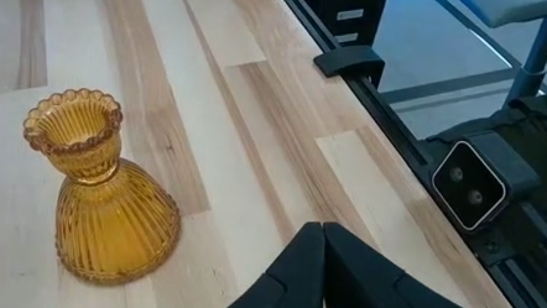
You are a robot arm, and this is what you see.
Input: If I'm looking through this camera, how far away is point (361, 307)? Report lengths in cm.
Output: 6.7 centimeters
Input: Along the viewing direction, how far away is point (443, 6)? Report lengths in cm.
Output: 234.8 centimeters
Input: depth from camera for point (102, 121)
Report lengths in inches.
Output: 7.6 inches
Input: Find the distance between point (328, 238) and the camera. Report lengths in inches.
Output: 3.7 inches
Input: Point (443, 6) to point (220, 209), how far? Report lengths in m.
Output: 2.494 meters
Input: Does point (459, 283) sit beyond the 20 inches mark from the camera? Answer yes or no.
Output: no
